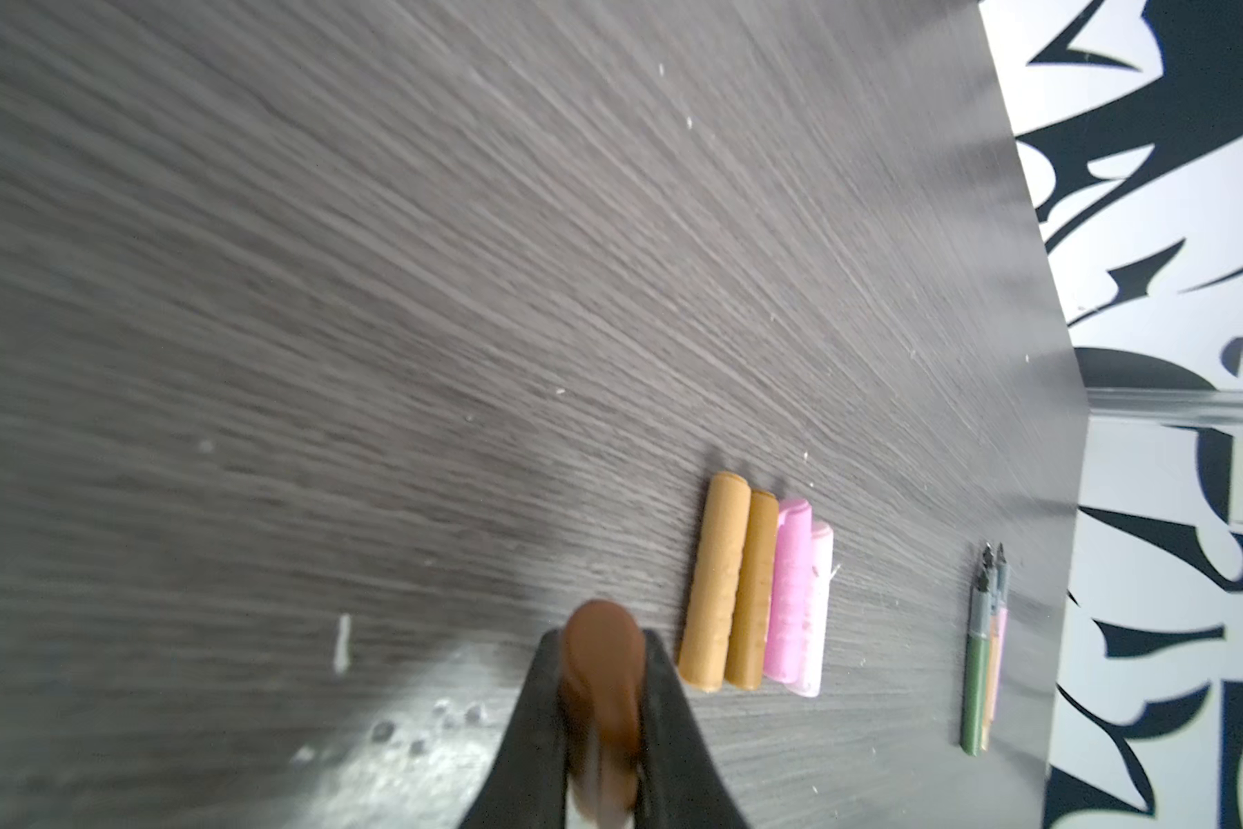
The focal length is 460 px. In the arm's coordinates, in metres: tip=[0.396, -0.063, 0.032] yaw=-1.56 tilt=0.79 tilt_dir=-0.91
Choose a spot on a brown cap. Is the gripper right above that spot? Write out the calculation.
Brown cap: pixel (603, 667)
Where the gripper would land: (536, 621)
Gap right in the picture ~ -0.018 m, ignoring height (the point only appears right of the landing spot because of the viewpoint)
Gap up in the picture ~ 0.016 m, ignoring height (the point only appears below the landing spot because of the viewpoint)
Picture right, in the arm's axes = (cos(yaw), sin(yaw)) = (cos(-1.56), sin(-1.56)) = (0.011, -1.000)
Picture up, in the arm's axes = (-sin(yaw), cos(yaw)) = (1.000, 0.011)
Move = gap right * picture right + gap up * picture up = -0.018 * (0.011, -1.000) + 0.016 * (1.000, 0.011) = (0.016, 0.018) m
Goal = tip + move = (0.396, -0.063) + (0.016, 0.018) = (0.412, -0.045) m
Distance to move = sqrt(0.016**2 + 0.018**2) = 0.024 m
Lined up (within 0.02 m)? 0.024 >= 0.02, so no
